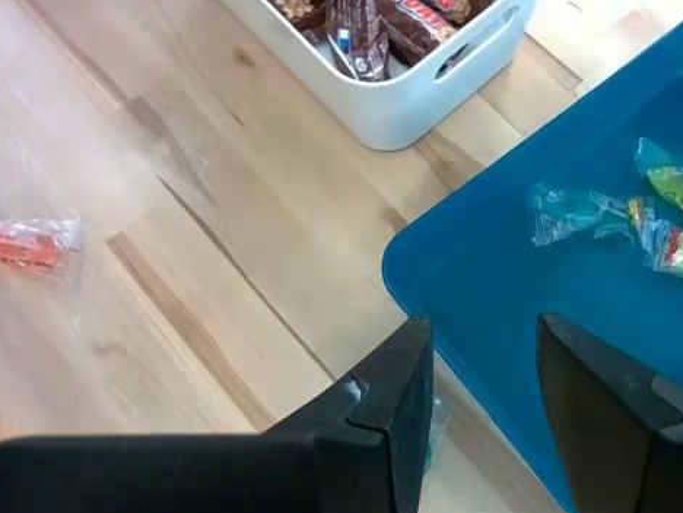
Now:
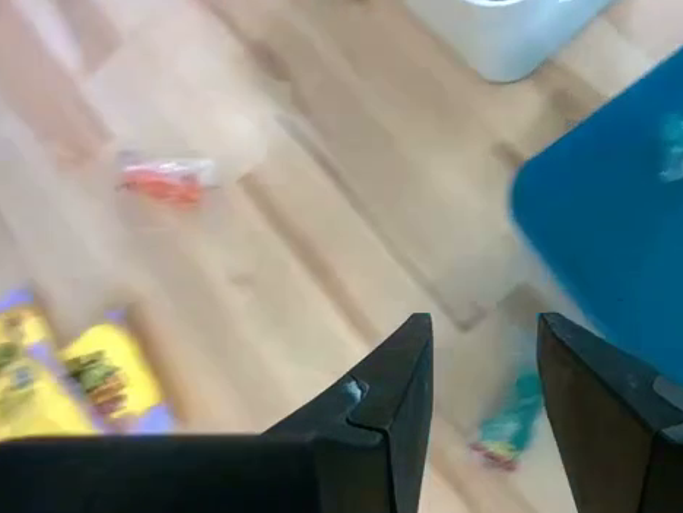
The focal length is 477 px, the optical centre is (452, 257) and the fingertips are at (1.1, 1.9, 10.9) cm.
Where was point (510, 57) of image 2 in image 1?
[391, 129]
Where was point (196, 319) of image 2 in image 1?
[42, 396]
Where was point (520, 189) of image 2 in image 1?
[396, 252]
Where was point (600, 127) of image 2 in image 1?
[474, 195]
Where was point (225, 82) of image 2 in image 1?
[97, 139]
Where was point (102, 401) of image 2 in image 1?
out of view
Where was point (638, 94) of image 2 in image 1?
[508, 166]
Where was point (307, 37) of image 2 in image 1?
[190, 96]
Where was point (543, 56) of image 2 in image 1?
[425, 128]
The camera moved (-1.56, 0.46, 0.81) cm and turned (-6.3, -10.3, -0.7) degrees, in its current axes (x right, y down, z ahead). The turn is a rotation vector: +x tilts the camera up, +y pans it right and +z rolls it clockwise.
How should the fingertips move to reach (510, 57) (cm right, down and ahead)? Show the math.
In image 1: (391, 129)
Lens distortion: small
With the camera's turn undone = (391, 129) rotated by (6.3, 10.3, 0.7) degrees = (478, 72)
Disparity in x = 478 - 510 = -32 px
Pixels from centre = 478 - 452 = 26 px
Depth = (focal length * move right - pixels from centre * move ahead) / disparity = (477 * (-1.56) - 26 * 0.81) / (-32) = (-744.12 - 21.06) / (-32) = -765.18 / (-32) = 23.9 cm
Right of the camera = (x - centre x) * depth / focal length = (510 - 452) * 23.9 / 477 = 2.9 cm
Down from the camera = (y - centre y) * depth / focal length = (57 - 257) * 23.9 / 477 = -10.0 cm
Offset = (right, down, depth) - fingertips = (2.9, -10.0, 23.9) - (1.1, 1.9, 10.9) = (1.8, -11.9, 13.0) cm
If I closed now, would that point be between the fingertips? no
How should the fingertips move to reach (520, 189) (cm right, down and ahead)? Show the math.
In image 1: (396, 252)
Lens distortion: small
With the camera's turn undone = (396, 252) rotated by (6.3, 10.3, 0.7) degrees = (482, 199)
Disparity in x = 482 - 520 = -38 px
Pixels from centre = 482 - 452 = 30 px
Depth = (focal length * move right - pixels from centre * move ahead) / disparity = (477 * (-1.56) - 30 * 0.81) / (-38) = (-744.12 - 24.3) / (-38) = -768.42 / (-38) = 20.2 cm
Right of the camera = (x - centre x) * depth / focal length = (520 - 452) * 20.2 / 477 = 2.9 cm
Down from the camera = (y - centre y) * depth / focal length = (189 - 257) * 20.2 / 477 = -2.9 cm
Offset = (right, down, depth) - fingertips = (2.9, -2.9, 20.2) - (1.1, 1.9, 10.9) = (1.8, -4.8, 9.3) cm
If I closed now, would that point be between the fingertips? no
